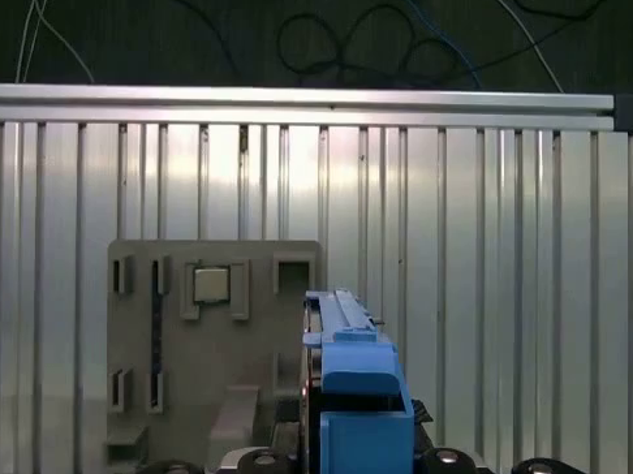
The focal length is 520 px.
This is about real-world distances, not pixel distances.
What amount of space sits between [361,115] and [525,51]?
107.9 centimetres

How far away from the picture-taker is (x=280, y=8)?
1344mm

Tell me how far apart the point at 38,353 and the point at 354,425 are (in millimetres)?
486

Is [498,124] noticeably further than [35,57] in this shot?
No

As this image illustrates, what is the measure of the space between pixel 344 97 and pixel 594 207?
0.281 m

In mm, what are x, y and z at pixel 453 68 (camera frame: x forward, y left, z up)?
(1369, -368, 452)

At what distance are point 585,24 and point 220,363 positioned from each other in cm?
140.8

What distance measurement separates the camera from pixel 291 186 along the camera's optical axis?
51.4 centimetres

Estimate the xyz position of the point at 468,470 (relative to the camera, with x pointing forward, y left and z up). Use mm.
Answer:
(107, -31, -48)

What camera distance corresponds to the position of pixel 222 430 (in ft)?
1.218

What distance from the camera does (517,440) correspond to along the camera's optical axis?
52.4 centimetres

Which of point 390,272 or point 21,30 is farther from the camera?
point 21,30

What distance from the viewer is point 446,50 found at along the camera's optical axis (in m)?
1.368

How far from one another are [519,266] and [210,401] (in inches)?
13.22

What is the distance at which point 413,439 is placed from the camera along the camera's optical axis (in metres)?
0.112

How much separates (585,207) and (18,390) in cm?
59.5

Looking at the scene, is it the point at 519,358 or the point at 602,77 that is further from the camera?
the point at 602,77

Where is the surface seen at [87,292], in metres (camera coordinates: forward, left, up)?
(0.504, 0.224, -0.054)

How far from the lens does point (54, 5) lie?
1.326 metres

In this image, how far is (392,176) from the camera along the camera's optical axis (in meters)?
0.519

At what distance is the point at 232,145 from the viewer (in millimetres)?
511
